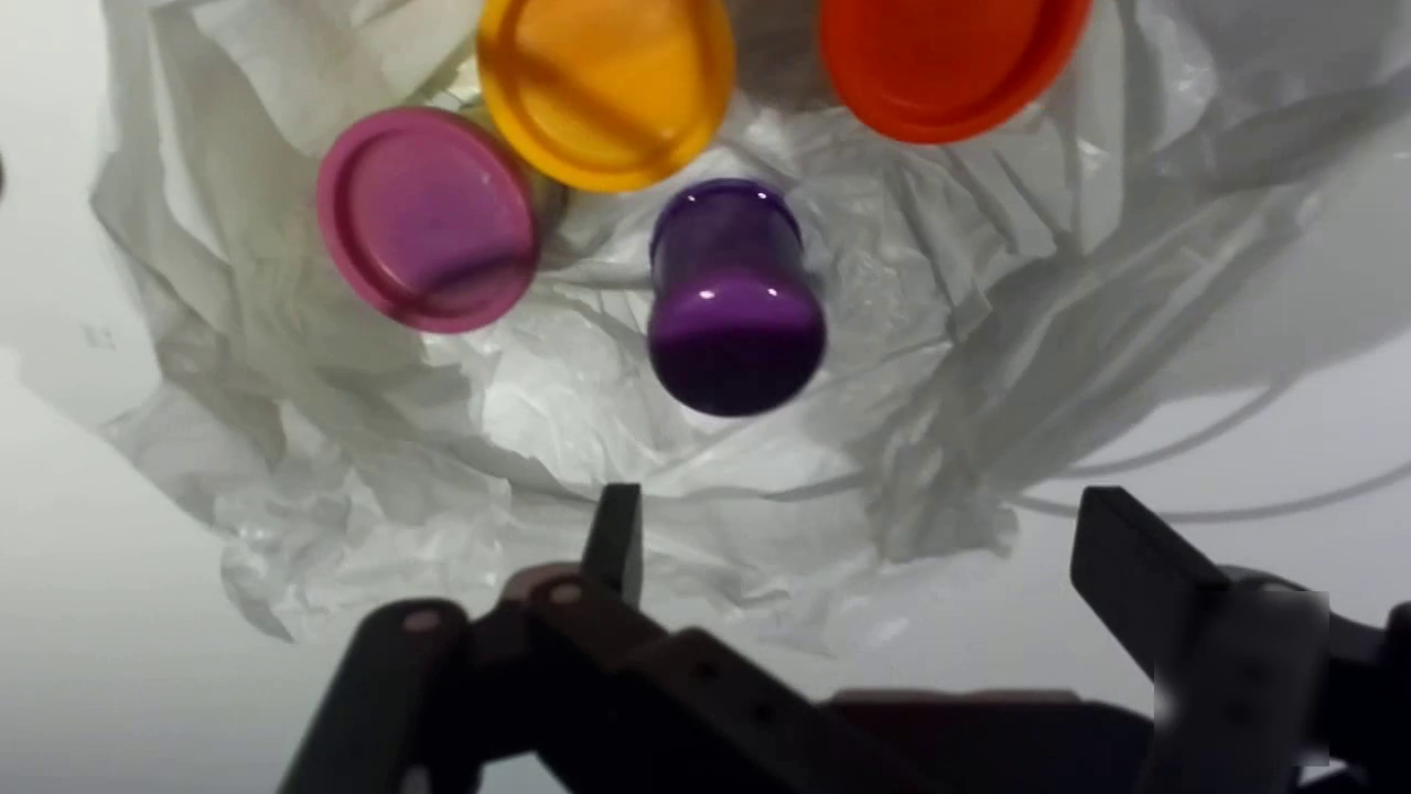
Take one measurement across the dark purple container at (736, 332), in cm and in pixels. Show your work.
Actual span ~ 3.7 cm
Edge pixels: (657, 297), (817, 297)
Span in the image = 817 - 657 = 160 px
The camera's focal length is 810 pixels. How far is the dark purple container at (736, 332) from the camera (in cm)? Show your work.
Distance from the camera = focal length * actual span / span in the image = 810 * 3.7 / 160 = 18.7 cm
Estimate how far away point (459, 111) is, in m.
0.18
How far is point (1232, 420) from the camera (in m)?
0.28
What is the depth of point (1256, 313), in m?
0.25
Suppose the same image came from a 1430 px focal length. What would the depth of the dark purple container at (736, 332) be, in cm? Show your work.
Distance from the camera = focal length * actual span / span in the image = 1430 * 3.7 / 160 = 33.1 cm
